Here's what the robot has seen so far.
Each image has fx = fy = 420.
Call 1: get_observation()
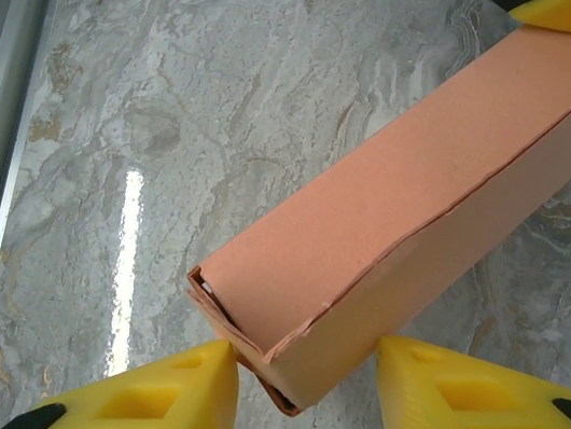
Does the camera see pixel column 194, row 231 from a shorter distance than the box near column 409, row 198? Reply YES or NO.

NO.

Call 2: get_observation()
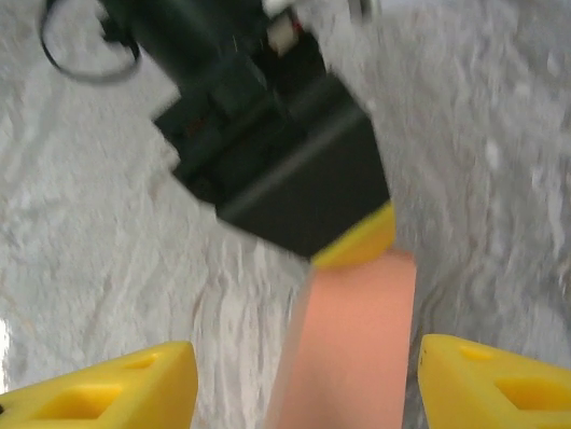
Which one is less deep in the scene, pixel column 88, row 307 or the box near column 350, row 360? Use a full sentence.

Comparing how far pixel column 88, row 307 and the box near column 350, row 360 are from the camera, the nearer is the box near column 350, row 360.

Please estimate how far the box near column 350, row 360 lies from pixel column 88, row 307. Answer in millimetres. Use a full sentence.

The distance of the box near column 350, row 360 from pixel column 88, row 307 is about 171 mm.

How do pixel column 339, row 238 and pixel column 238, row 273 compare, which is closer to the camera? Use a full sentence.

Looking at pixel column 339, row 238 and pixel column 238, row 273, the camera sits closer to pixel column 339, row 238.

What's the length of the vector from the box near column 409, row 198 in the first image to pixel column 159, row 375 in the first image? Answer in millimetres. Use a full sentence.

The distance from the box near column 409, row 198 in the first image to pixel column 159, row 375 in the first image is 64 mm.

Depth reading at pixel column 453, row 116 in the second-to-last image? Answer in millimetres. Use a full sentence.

From where the picture was taken, pixel column 453, row 116 in the second-to-last image is about 109 mm away.

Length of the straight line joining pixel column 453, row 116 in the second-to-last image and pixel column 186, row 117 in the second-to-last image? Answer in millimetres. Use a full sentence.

A string stretched from pixel column 453, row 116 in the second-to-last image to pixel column 186, row 117 in the second-to-last image would measure 169 mm.

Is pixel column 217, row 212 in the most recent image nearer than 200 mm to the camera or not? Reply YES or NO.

YES.

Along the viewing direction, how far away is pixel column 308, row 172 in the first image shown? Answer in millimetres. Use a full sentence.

The camera is separated from pixel column 308, row 172 in the first image shown by 226 mm.

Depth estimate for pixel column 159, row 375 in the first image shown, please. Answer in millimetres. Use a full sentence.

Pixel column 159, row 375 in the first image shown sits 76 mm from the camera.

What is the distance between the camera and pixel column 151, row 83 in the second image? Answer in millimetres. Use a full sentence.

Pixel column 151, row 83 in the second image has a depth from the camera of 357 mm.

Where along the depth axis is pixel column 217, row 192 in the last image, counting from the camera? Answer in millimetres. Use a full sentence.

The camera is separated from pixel column 217, row 192 in the last image by 141 mm.

